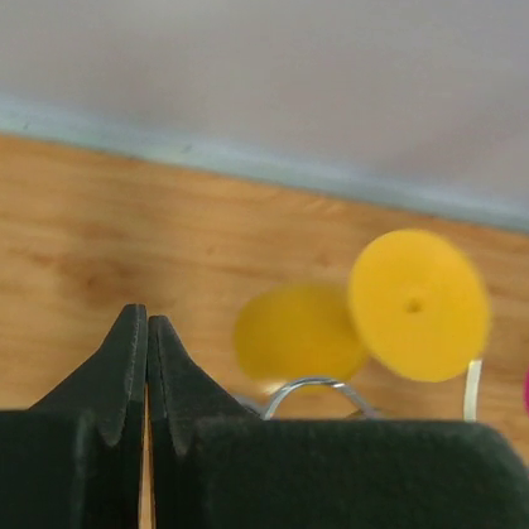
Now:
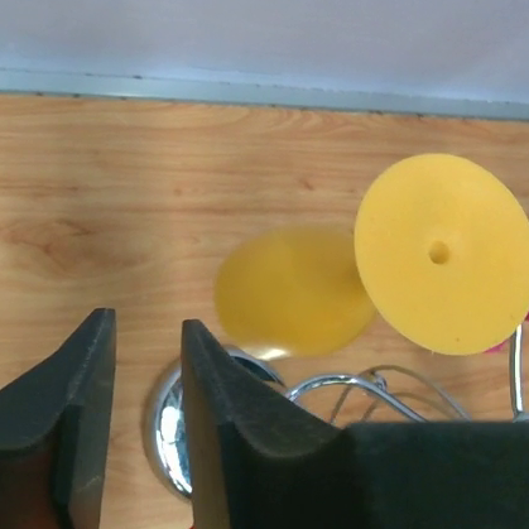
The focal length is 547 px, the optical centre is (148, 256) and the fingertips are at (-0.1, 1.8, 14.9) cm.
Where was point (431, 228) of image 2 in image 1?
[407, 286]
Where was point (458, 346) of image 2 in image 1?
[422, 375]
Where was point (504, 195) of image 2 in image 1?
[466, 266]
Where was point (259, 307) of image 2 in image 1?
[270, 351]
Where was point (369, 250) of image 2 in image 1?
[358, 297]
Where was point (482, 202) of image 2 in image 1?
[448, 270]
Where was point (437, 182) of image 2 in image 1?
[414, 251]
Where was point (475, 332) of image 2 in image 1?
[436, 366]
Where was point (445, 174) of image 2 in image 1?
[420, 246]
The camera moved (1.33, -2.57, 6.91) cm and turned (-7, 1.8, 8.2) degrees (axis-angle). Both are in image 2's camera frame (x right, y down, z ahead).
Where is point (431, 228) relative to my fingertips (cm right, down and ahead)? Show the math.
Match in image 1: (407, 286)
Lens distortion: small
With the camera's turn undone = (407, 286) rotated by (7, -1.8, -8.2) degrees = (384, 184)
Parallax in x = 384 - 431 = -47 px
Pixels from centre = 384 - 148 = 236 px
Depth = (focal length * move right - pixels from centre * move ahead) / parallax = (547 * 1.33 - 236 * 6.91) / (-47) = (727.51 - 1630.76) / (-47) = -903.25 / (-47) = 19.2 cm
Right of the camera = (x - centre x) * depth / focal length = (431 - 148) * 19.2 / 547 = 9.9 cm
Down from the camera = (y - centre y) * depth / focal length = (228 - 256) * 19.2 / 547 = -1.0 cm
From the fingertips = (right, down, depth) - fingertips = (9.9, -1.0, 19.2) - (-0.1, 1.8, 14.9) = (10.0, -2.8, 4.3) cm
Between the fingers? no
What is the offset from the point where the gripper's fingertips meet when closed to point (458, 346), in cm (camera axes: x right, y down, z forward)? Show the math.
Match in image 1: (422, 375)
Lens distortion: small
With the camera's turn undone = (422, 375) rotated by (7, -1.8, -8.2) degrees = (406, 268)
Parallax in y = 268 - 346 = -78 px
Pixels from centre = 268 - 256 = 12 px
Depth = (focal length * move down - pixels from centre * move ahead) / parallax = (547 * (-2.57) - 12 * 6.91) / (-78) = (-1405.79 - 82.92) / (-78) = -1488.71 / (-78) = 19.1 cm
Right of the camera ≈ 11.0 cm
Down from the camera ≈ 3.2 cm
From the fingertips = (right, down, depth) - fingertips = (11.0, 3.2, 19.1) - (-0.1, 1.8, 14.9) = (11.1, 1.4, 4.2) cm
Between the fingers? no
